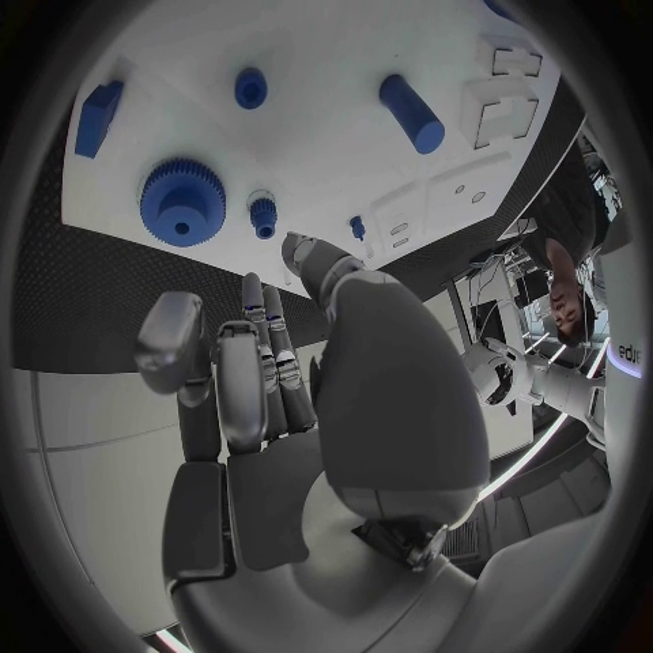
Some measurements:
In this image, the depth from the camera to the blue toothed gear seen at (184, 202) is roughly 8.3 cm.
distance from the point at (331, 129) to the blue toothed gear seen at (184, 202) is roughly 10.1 cm
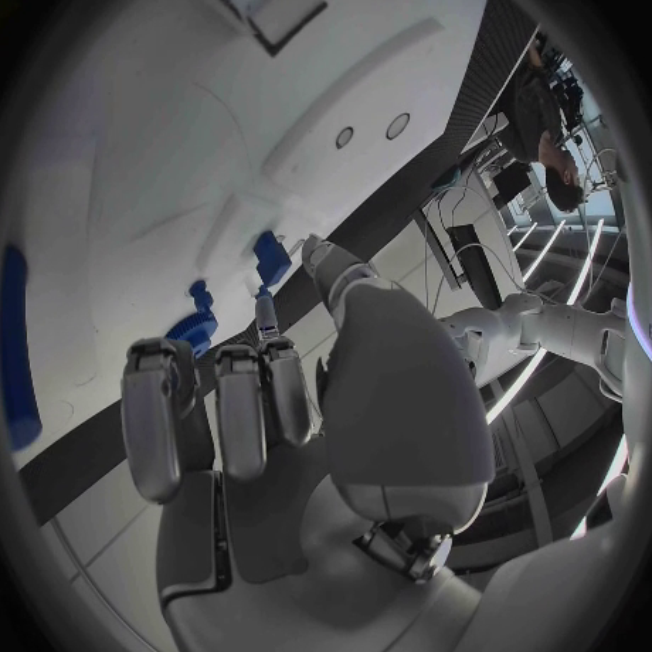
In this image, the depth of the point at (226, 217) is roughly 9.0 cm.
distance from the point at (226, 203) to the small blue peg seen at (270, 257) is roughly 4.8 cm
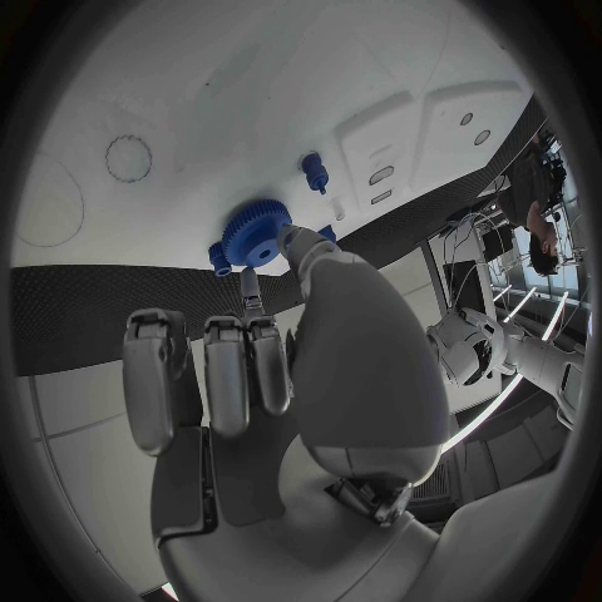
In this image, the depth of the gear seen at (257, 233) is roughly 12.8 cm.
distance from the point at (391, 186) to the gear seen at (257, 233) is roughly 14.1 cm
